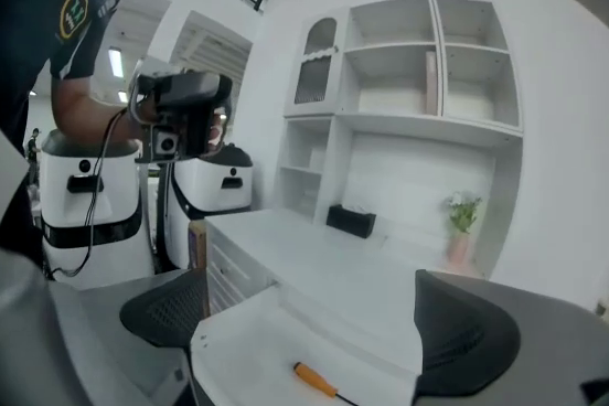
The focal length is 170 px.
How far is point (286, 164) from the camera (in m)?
0.883
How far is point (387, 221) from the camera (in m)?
0.760
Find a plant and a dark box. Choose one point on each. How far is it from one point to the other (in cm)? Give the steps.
Plant: pixel (460, 212), depth ≈ 50.3 cm
Dark box: pixel (352, 221), depth ≈ 70.0 cm
Gap in the image plane ≈ 39.5 cm
Depth gap = 70.0 - 50.3 = 19.7 cm
Total distance = √(gap in the image plane² + depth gap²) = √(39.5² + 19.7²) = 44.1 cm
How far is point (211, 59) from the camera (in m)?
1.842
